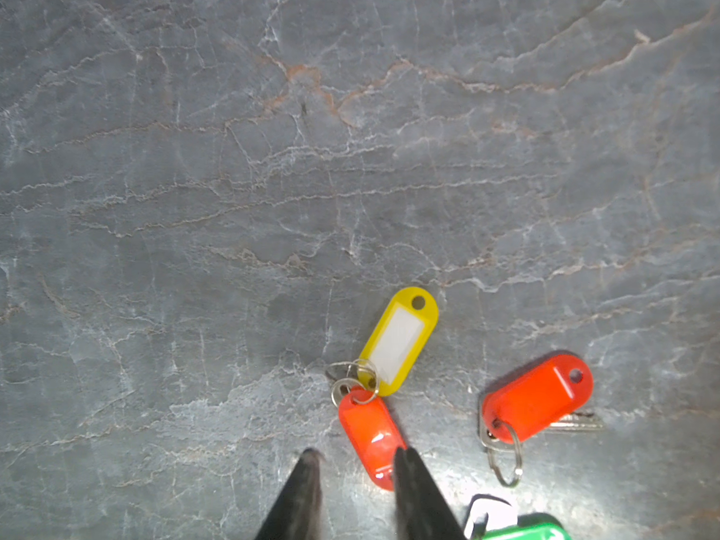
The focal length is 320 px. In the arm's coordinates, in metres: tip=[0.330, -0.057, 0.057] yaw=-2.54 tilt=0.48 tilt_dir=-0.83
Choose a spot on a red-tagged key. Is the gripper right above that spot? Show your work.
Red-tagged key: pixel (552, 390)
Going straight down, the gripper lands at: (365, 405)
Offset right in the image ≈ 0.081 m
Offset up in the image ≈ 0.006 m
Image right, in the arm's axes = (cos(yaw), sin(yaw)) = (cos(-2.54), sin(-2.54)) = (-0.824, -0.566)
Image up, in the arm's axes = (-sin(yaw), cos(yaw)) = (0.566, -0.824)
Move = offset right × image right + offset up × image up = 0.081 × (-0.824, -0.566) + 0.006 × (0.566, -0.824) = (-0.063, -0.051) m
Target = tip + move = (0.330, -0.057) + (-0.063, -0.051) = (0.267, -0.108) m
Length of the move = √((-0.063)² + (-0.051)²) = 0.081 m
Lined up (within 0.02 m)? 0.081 ≥ 0.02, so no
